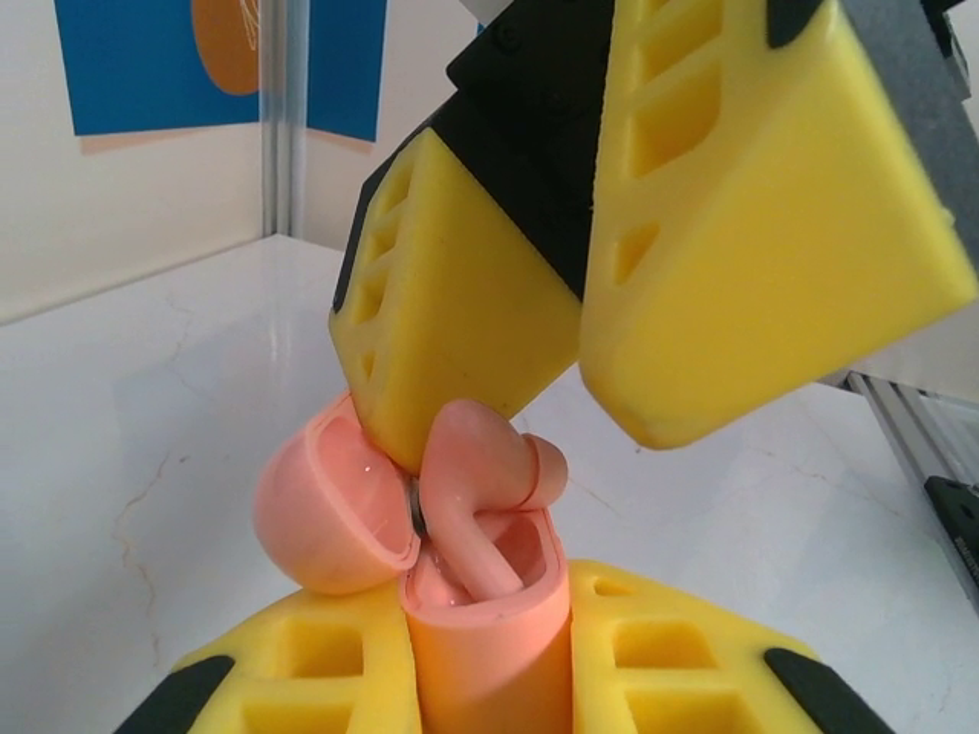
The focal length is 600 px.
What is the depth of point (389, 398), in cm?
9.1
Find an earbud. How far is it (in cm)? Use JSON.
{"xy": [481, 467], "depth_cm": 8.2}
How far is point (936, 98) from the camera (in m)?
0.06
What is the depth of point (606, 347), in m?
0.06
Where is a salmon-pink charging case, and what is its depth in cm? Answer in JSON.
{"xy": [331, 503], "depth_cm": 6.6}
